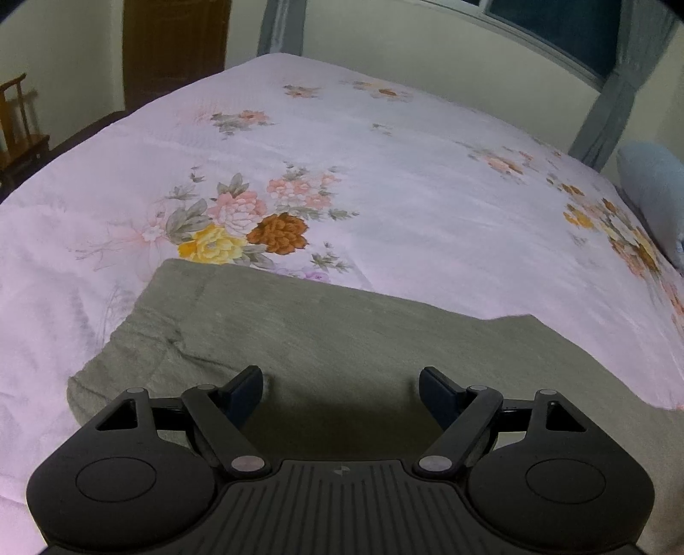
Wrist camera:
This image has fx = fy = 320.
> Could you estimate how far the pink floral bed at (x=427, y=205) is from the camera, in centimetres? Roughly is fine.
39 cm
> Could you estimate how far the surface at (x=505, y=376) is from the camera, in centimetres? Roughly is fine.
22 cm
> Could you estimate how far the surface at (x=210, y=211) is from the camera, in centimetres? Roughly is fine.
31 cm
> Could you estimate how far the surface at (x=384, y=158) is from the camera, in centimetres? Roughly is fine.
46 cm
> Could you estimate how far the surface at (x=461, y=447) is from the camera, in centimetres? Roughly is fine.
7 cm
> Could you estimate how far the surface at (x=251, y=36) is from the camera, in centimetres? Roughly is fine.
119 cm
